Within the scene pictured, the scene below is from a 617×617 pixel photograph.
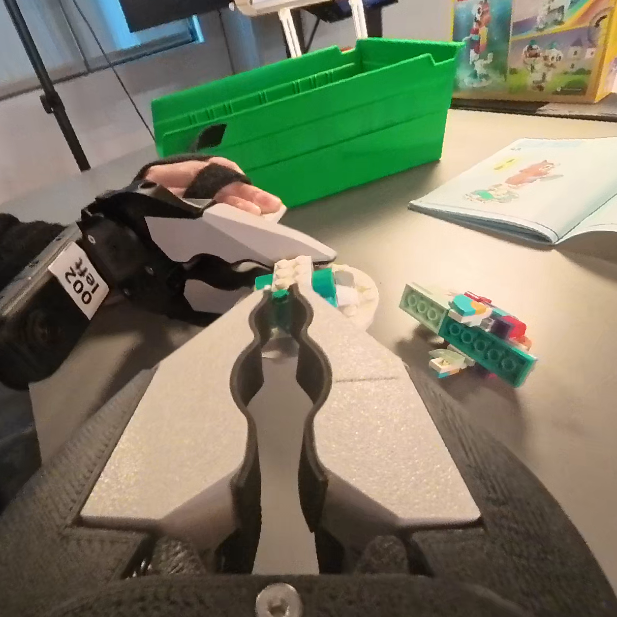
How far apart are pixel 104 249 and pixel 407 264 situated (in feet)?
0.680

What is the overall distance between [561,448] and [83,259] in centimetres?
27.1

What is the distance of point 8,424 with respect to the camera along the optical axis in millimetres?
414

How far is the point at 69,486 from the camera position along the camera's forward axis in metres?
0.066

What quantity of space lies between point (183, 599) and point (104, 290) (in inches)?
9.64

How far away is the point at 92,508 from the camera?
6.2 centimetres

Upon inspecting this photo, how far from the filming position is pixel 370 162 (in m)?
0.421

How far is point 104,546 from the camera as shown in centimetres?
5.7

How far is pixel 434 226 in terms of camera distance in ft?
1.138

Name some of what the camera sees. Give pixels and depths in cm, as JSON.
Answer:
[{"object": "white sticker", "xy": [83, 284], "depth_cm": 24.1}, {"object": "open instruction booklet", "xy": [587, 192], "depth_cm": 32.6}, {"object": "yellow cardboard toy box", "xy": [545, 28], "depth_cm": 49.5}]

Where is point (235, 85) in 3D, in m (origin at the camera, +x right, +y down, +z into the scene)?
(-0.094, -0.274, 0.516)

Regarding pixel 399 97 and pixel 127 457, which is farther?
pixel 399 97

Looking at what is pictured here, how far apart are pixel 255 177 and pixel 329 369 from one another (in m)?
0.319

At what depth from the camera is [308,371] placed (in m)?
0.106

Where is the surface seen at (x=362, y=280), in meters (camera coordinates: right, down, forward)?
(0.023, -0.011, 0.183)

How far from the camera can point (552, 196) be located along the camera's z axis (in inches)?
12.92
